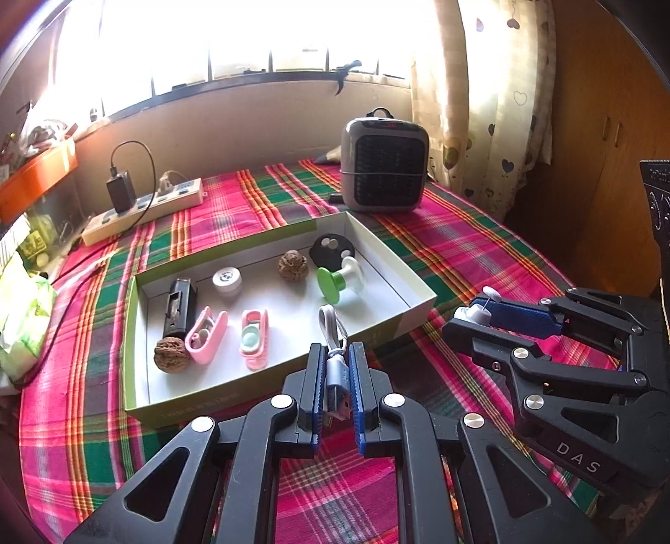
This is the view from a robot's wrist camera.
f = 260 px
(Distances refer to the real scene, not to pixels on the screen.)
[INFO] Euclidean distance the spot at (263, 155) to the spot at (546, 237): 1.003 metres
[INFO] depth of the spot at (546, 237): 0.731 metres
[INFO] lens-to-spot at (163, 332) distance: 0.175 metres
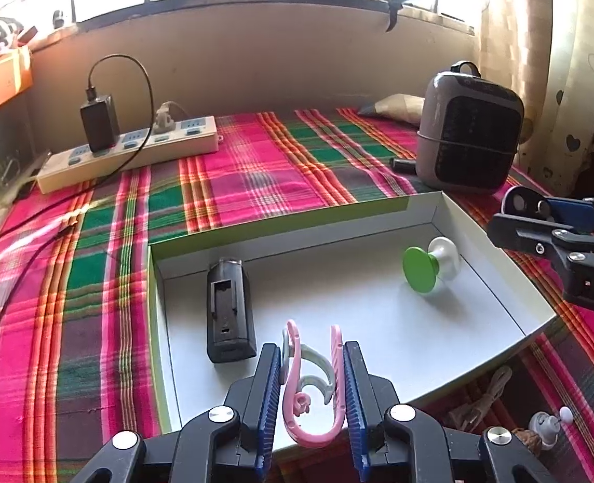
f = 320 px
[INFO] Euclidean distance the spot at (256, 410) to the spot at (507, 109): 0.340 metres
[INFO] depth of the spot at (426, 143): 0.300 metres
[INFO] lens-to-spot at (256, 410) distance: 0.075 metres
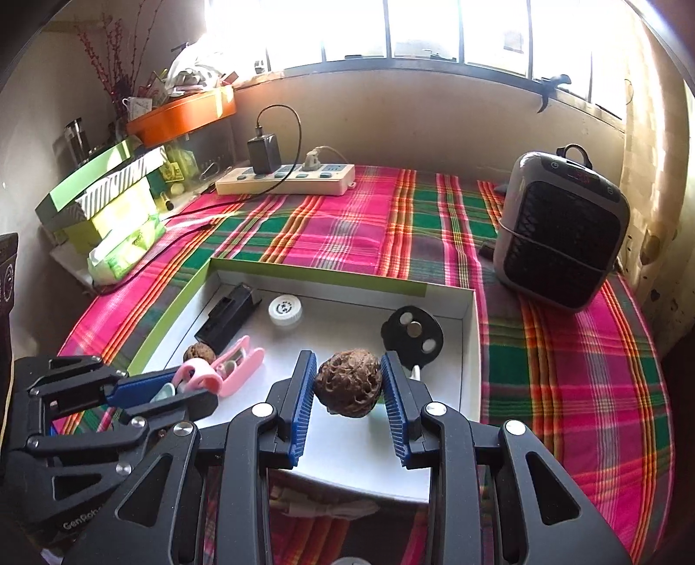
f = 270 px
[INFO] Euclidean distance the spot at (400, 162) to the spot at (468, 158): 0.142 metres
[INFO] depth of the spot at (557, 264): 0.171 metres
[INFO] lens-to-spot at (208, 251) distance: 0.307 metres
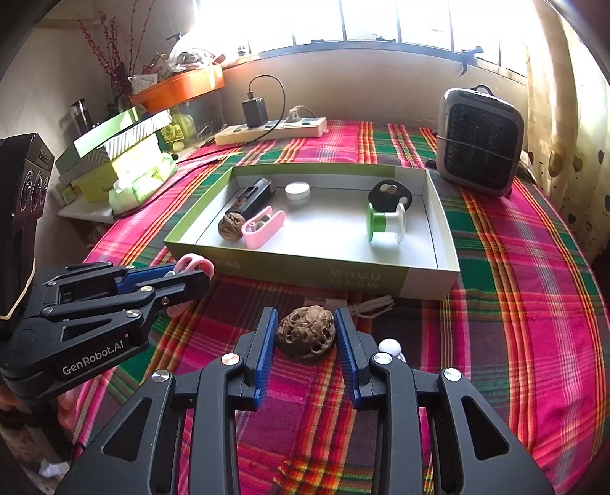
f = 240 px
[INFO] Euclidean distance the spot at (466, 100) to the spot at (276, 304): 0.299 metres
[INFO] depth of the spot at (118, 230): 0.296 metres
[INFO] lens-to-spot at (466, 100) distance: 0.177 metres
